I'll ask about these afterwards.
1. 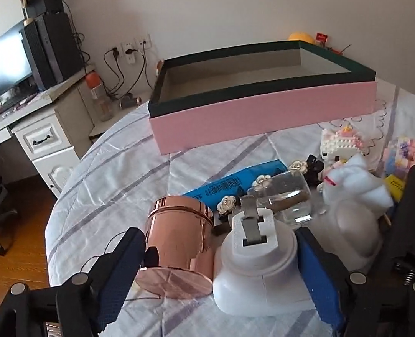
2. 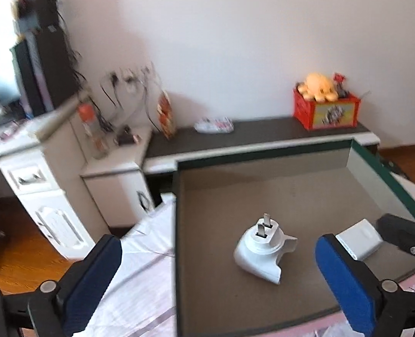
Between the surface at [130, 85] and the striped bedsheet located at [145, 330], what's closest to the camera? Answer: The striped bedsheet located at [145, 330] is closer.
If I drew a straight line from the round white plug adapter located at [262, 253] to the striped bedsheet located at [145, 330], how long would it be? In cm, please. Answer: Close to 13.7 cm.
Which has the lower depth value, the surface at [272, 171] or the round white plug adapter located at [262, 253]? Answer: The round white plug adapter located at [262, 253].
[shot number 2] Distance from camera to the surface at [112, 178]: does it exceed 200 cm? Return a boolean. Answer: false
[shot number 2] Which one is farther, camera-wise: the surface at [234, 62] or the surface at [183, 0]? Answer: The surface at [234, 62] is deeper.
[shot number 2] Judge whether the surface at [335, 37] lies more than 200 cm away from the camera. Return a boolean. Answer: false
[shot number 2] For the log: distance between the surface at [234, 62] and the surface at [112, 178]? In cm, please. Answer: 80.8 cm
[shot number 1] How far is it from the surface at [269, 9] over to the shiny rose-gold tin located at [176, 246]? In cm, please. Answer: About 140.8 cm, straight-line.
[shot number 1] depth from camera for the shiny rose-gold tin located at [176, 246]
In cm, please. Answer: The depth is 11.8 cm.
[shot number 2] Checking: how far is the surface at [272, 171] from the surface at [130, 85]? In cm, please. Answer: Around 101.7 cm, point to point.
